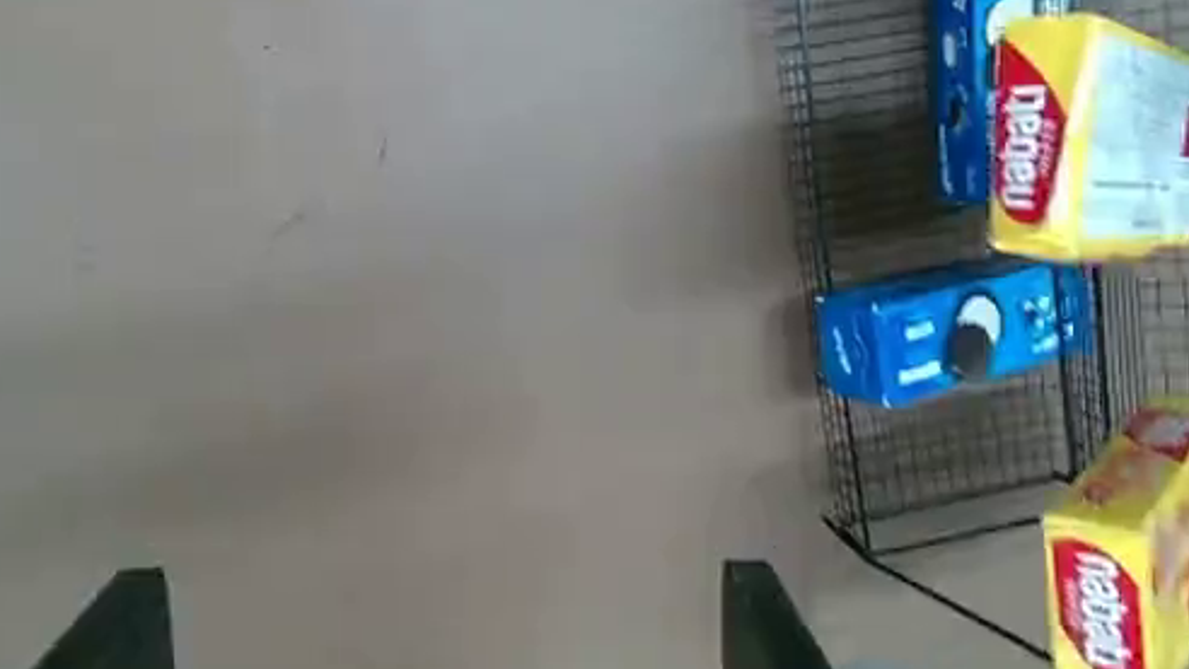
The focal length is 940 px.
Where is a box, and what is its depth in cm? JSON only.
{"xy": [1108, 112], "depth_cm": 36.8}
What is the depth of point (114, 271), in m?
0.609
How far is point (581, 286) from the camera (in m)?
0.633
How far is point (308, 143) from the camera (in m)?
0.608
